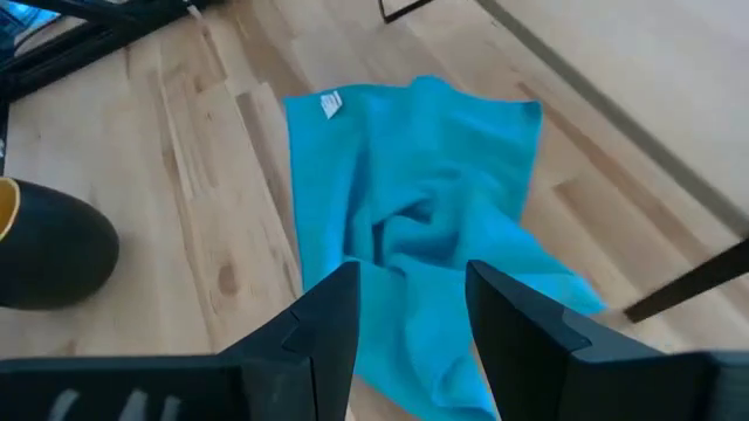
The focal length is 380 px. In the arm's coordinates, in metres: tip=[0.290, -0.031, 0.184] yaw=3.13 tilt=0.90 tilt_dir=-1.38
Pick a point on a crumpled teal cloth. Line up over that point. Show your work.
Crumpled teal cloth: pixel (411, 234)
Going straight down, the gripper lands at: (459, 364)
Error right in the image: about -0.029 m
Error up in the image: about 0.097 m
Image right, in the arm's axes = (cos(yaw), sin(yaw)) = (cos(3.13), sin(3.13)) = (-1.000, 0.012)
Image up, in the arm's axes = (-sin(yaw), cos(yaw)) = (-0.012, -1.000)
Move = error right * image right + error up * image up = -0.029 * (-1.000, 0.012) + 0.097 * (-0.012, -1.000) = (0.028, -0.097) m
Goal = tip + move = (0.290, -0.031) + (0.028, -0.097) = (0.318, -0.128) m
Distance to move = sqrt(0.028^2 + (-0.097)^2) = 0.101 m
Lined up to begin with (within 0.02 m)? 0.101 >= 0.02, so no
